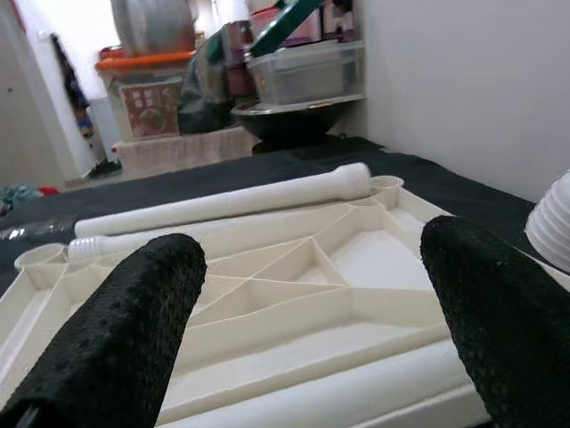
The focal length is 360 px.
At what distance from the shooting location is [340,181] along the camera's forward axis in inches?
18.49

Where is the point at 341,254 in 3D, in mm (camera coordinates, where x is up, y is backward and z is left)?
(-46, -397, -56)

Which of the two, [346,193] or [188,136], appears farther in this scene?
[188,136]

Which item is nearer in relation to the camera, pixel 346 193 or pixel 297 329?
pixel 297 329

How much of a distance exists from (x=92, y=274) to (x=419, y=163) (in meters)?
0.547

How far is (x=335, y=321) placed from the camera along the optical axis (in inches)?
11.99

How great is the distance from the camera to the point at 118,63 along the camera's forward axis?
3.543 ft

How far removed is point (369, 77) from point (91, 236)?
693mm

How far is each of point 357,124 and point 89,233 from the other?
0.709 meters

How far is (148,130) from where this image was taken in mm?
1174

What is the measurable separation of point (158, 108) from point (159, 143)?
0.358 ft

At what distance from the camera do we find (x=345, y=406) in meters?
0.193

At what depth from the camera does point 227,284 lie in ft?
1.100

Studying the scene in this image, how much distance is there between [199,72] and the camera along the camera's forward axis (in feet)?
3.704

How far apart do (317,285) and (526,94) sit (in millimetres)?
397

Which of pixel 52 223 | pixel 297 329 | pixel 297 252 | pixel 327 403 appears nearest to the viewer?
pixel 327 403

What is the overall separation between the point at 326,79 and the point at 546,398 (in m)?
0.904

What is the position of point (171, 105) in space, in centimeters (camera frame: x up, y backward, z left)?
(33.8, -115.0, 37.8)

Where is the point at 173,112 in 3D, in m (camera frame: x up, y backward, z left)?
(0.318, -1.160, 0.376)

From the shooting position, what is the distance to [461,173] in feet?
2.017

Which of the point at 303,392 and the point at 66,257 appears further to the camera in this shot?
the point at 66,257

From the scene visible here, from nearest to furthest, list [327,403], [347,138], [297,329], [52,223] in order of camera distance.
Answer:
[327,403] < [297,329] < [52,223] < [347,138]

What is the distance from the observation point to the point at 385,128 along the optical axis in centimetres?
82.8
